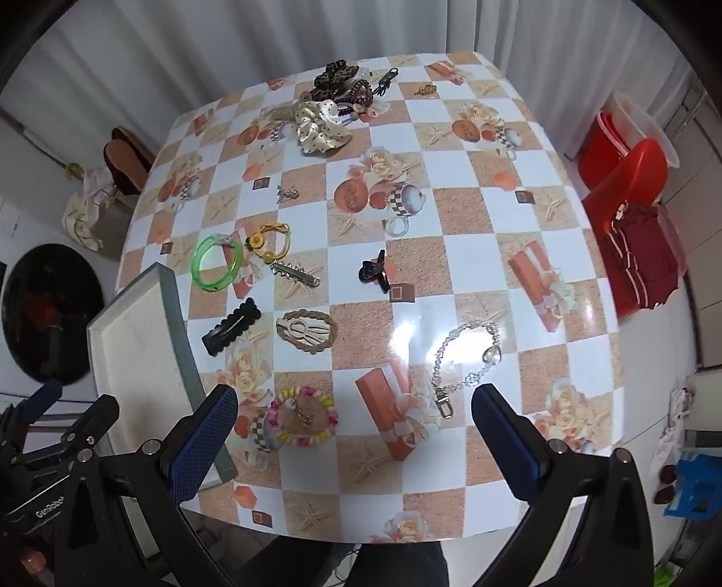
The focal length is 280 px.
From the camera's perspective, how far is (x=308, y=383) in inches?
10.71

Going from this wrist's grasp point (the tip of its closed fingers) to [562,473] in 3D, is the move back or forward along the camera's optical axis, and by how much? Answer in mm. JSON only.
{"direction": "back", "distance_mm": 80}

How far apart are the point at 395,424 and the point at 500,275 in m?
0.19

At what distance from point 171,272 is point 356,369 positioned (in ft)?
0.94

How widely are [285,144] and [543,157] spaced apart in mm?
383

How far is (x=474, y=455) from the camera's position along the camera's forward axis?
227 millimetres

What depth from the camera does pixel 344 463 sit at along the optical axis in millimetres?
247

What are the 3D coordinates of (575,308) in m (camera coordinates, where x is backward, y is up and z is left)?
(-0.238, 0.000, -0.248)

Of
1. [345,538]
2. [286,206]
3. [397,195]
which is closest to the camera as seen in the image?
[345,538]

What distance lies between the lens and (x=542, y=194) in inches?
10.79

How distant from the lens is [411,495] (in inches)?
8.94

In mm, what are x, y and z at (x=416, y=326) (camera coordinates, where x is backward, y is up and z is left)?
(-268, -18, -62)

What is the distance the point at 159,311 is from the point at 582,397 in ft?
1.76

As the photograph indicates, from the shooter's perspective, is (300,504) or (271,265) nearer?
(300,504)

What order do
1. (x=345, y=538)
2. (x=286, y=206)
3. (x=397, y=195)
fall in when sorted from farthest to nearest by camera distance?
(x=286, y=206), (x=397, y=195), (x=345, y=538)

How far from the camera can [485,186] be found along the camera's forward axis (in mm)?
291

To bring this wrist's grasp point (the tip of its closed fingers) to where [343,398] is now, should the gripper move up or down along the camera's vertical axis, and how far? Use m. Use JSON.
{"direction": "down", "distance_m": 0.052}

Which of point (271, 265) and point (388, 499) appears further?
point (271, 265)

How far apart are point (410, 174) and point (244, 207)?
22.3cm

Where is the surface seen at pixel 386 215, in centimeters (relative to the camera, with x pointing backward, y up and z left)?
(-30.2, 10.6, -3.7)

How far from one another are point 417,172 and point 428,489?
1.174 ft

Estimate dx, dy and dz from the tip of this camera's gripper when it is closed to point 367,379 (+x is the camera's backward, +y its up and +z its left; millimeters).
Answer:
(-135, -32, -12)

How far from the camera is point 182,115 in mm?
463

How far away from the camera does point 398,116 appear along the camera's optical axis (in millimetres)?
341

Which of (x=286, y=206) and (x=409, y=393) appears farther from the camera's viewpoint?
(x=286, y=206)

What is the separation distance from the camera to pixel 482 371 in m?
0.25

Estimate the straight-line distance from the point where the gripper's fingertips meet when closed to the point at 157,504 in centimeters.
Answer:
10.1
